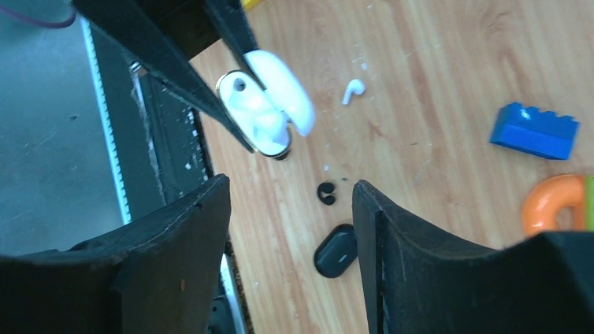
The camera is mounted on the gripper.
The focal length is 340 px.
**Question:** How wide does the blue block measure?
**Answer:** 4.3 cm

